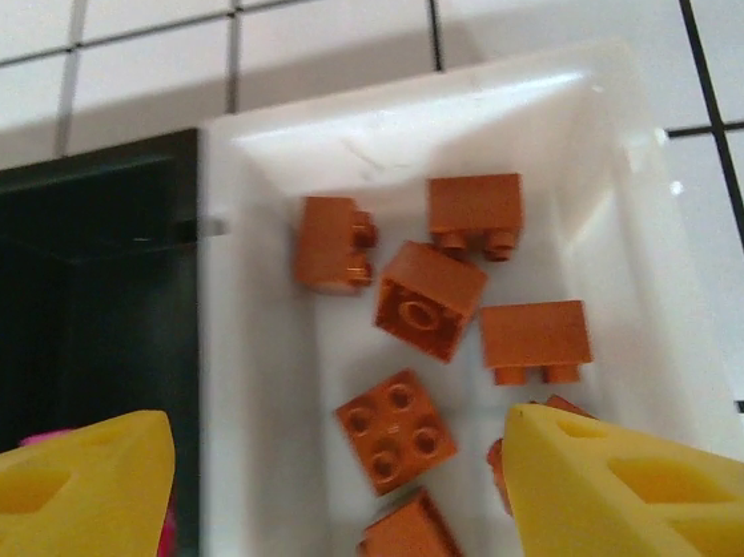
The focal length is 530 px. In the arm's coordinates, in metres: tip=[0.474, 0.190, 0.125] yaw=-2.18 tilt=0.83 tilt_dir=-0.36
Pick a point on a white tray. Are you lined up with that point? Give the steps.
White tray: at (560, 118)
Where the gripper would land if it went straight down: (404, 431)
Offset right in the image ≈ 0.057 m
Offset up in the image ≈ 0.085 m
Image right, in the arm's axes = (cos(yaw), sin(yaw)) = (cos(-2.18), sin(-2.18)) = (-0.572, -0.820)
Image up, in the arm's axes = (-sin(yaw), cos(yaw)) = (0.820, -0.572)
Move = offset right × image right + offset up × image up = 0.057 × (-0.572, -0.820) + 0.085 × (0.820, -0.572) = (0.037, -0.095) m
New position = tip + move = (0.474, 0.190) + (0.037, -0.095) = (0.511, 0.095) m
Distance to move = √(0.037² + (-0.095)²) = 0.102 m
Lined up (within 0.02 m)? 0.102 ≥ 0.02, so no
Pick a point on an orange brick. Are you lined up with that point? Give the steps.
Orange brick: at (393, 424)
Where the gripper would land if it went straight down: (404, 431)
Offset right in the image ≈ -0.003 m
Offset up in the image ≈ 0.003 m
Image right, in the arm's axes = (cos(yaw), sin(yaw)) = (cos(-2.18), sin(-2.18)) = (-0.572, -0.820)
Image up, in the arm's axes = (-sin(yaw), cos(yaw)) = (0.820, -0.572)
Move = offset right × image right + offset up × image up = -0.003 × (-0.572, -0.820) + 0.003 × (0.820, -0.572) = (0.004, 0.001) m
New position = tip + move = (0.474, 0.190) + (0.004, 0.001) = (0.478, 0.191) m
Distance to move = √(0.004² + 0.001²) = 0.004 m
Lined up (within 0.02 m)? 0.004 < 0.02, so yes
